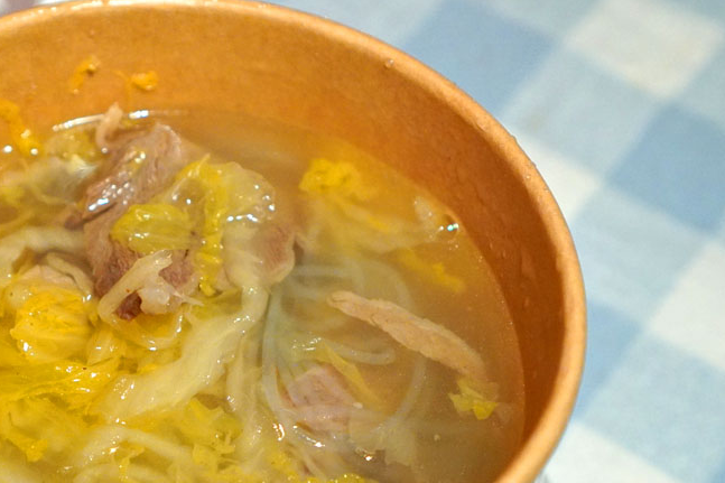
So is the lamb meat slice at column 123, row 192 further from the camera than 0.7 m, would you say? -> No
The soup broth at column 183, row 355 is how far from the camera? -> ~0.284 m
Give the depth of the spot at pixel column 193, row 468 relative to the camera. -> ~0.273 m
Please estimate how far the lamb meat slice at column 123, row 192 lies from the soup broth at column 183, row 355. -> ~0.035 m
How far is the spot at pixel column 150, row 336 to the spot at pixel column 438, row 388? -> ~0.046 m
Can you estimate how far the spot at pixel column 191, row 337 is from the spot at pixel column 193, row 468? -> ~0.024 m
